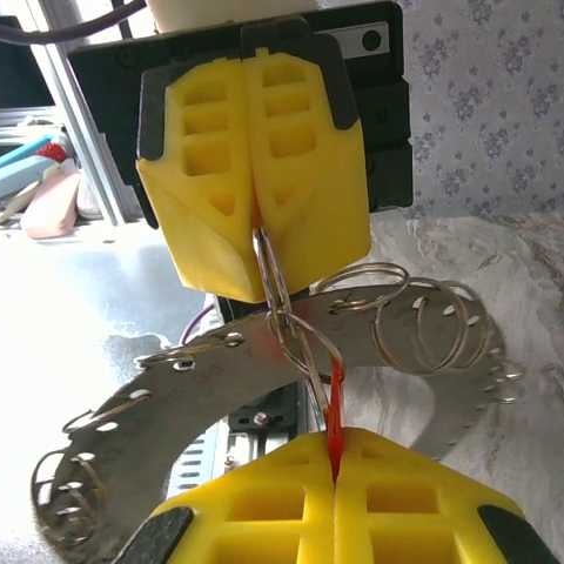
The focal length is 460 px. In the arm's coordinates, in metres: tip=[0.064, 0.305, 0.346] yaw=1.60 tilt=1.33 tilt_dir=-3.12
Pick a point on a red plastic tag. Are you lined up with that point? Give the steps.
Red plastic tag: at (334, 423)
Spot straight below the gripper: (334, 456)
Gap right in the image ≈ 0.000 m
Gap up in the image ≈ 0.000 m
Image right, in the arm's axes = (cos(yaw), sin(yaw)) = (cos(1.60), sin(1.60)) = (-0.029, 1.000)
Image up, in the arm's axes = (-sin(yaw), cos(yaw)) = (-1.000, -0.029)
Move = gap right × image right + gap up × image up = 0.000 × (-0.029, 1.000) + 0.000 × (-1.000, -0.029) = (0.000, 0.000) m
Target = tip + move = (0.064, 0.305) + (0.000, 0.000) = (0.064, 0.305) m
Length of the move = √(0.000² + 0.000²) = 0.000 m
Lined up (within 0.02 m)? 0.000 < 0.02, so yes
